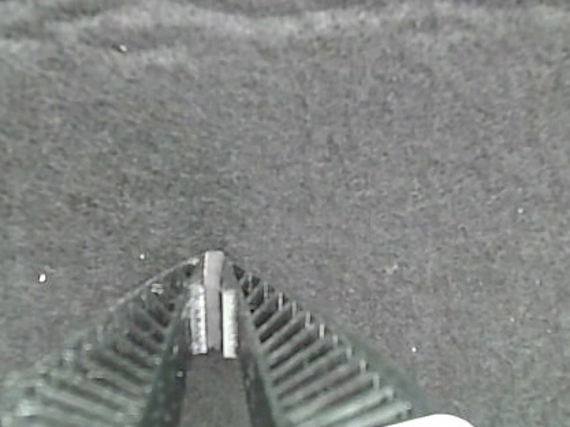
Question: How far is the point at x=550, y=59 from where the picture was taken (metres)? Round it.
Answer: 0.16 m.

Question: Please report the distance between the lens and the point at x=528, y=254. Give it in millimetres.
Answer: 177 mm.

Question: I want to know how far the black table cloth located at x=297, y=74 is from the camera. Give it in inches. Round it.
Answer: 6 in.

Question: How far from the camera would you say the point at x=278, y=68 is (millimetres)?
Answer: 143 mm.

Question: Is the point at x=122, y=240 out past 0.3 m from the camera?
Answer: No.

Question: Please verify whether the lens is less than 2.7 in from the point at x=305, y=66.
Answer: No.

